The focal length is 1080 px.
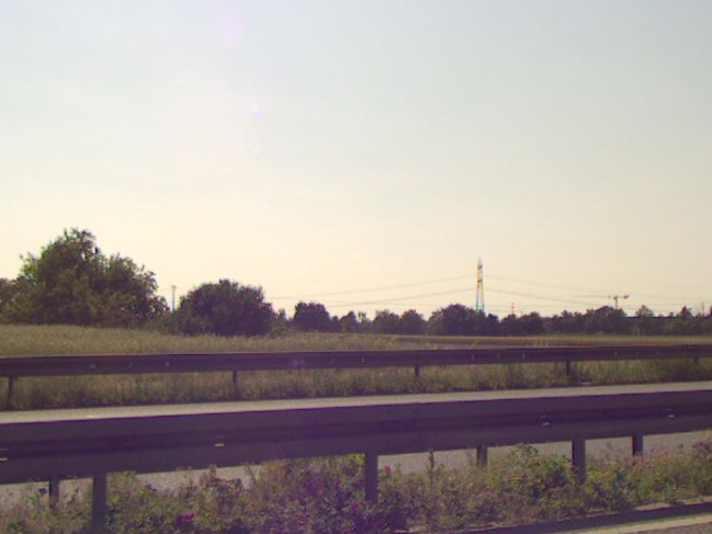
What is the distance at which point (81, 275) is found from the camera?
50957 mm

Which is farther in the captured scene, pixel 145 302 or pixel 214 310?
pixel 145 302

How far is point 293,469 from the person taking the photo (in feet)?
25.4

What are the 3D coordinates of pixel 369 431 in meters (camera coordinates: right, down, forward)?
(0.07, 1.04, 7.11)

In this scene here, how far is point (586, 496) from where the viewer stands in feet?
26.9

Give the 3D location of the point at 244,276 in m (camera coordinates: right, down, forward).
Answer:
(-5.01, 0.44, 46.96)

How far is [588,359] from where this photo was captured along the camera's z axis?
79.8 feet

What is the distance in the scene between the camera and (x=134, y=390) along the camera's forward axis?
17.6 meters

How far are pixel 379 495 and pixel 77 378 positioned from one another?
35.3 feet

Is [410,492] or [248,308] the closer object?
[410,492]

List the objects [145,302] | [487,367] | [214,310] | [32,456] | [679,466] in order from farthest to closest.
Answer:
1. [145,302]
2. [214,310]
3. [487,367]
4. [679,466]
5. [32,456]

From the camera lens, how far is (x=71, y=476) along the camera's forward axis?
733 centimetres

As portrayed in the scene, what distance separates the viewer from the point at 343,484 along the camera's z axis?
24.8 ft

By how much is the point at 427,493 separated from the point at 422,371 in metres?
14.1

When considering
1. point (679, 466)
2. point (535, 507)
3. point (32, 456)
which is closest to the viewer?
point (32, 456)

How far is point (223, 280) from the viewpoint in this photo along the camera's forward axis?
152 ft

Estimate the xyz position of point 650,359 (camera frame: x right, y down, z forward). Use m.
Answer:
(6.56, 2.00, 24.86)

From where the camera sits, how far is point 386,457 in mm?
8921

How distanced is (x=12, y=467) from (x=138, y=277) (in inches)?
2009

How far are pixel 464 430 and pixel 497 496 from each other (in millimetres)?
541

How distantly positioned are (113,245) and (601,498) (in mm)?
51693

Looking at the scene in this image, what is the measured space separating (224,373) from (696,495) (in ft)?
39.1

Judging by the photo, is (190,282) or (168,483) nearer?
(168,483)
